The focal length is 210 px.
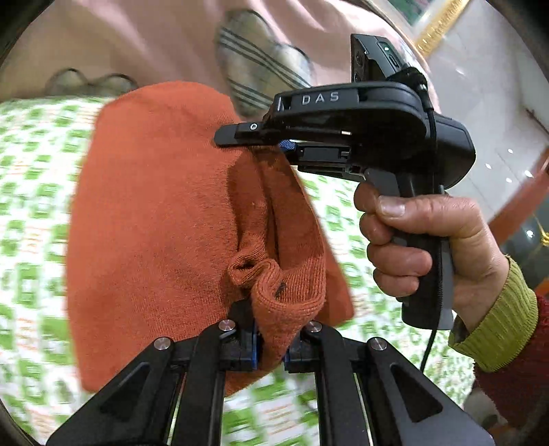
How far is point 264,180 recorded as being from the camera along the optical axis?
129 mm

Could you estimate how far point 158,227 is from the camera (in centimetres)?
11.0

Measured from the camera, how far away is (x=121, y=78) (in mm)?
190

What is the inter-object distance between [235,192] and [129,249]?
0.073 meters

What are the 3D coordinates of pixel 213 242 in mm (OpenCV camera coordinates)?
(-32, 6, 116)

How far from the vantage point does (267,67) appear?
26.1 cm

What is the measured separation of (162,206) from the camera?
0.115m

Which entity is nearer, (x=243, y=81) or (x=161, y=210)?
(x=161, y=210)

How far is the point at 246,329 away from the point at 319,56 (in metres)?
0.404

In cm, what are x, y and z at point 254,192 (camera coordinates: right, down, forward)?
(-0.9, -2.3, 12.6)

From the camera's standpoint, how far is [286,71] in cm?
27.1

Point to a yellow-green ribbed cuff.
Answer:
(498,319)

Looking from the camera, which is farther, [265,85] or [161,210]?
[265,85]

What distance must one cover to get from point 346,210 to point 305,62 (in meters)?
0.269

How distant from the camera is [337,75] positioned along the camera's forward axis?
310mm

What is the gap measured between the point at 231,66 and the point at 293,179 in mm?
264

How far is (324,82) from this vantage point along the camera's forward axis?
0.310 metres

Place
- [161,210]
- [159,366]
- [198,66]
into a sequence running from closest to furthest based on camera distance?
1. [159,366]
2. [161,210]
3. [198,66]
